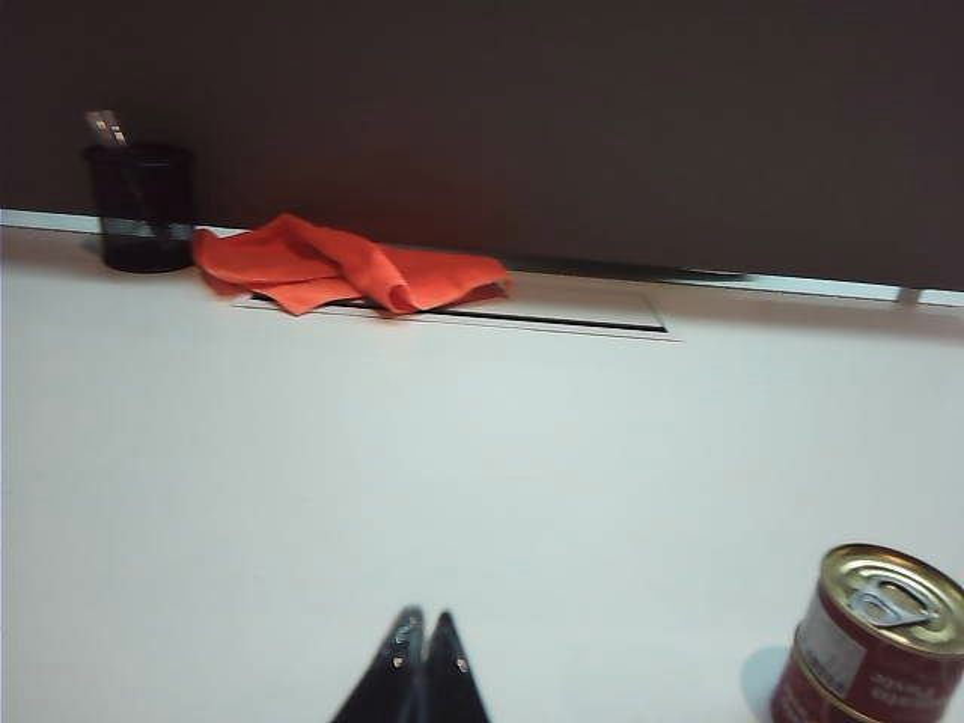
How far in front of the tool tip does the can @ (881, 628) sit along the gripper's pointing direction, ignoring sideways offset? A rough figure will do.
about 98 mm
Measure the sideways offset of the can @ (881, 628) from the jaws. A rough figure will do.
right by 140 mm
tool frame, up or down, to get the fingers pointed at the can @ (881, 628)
down
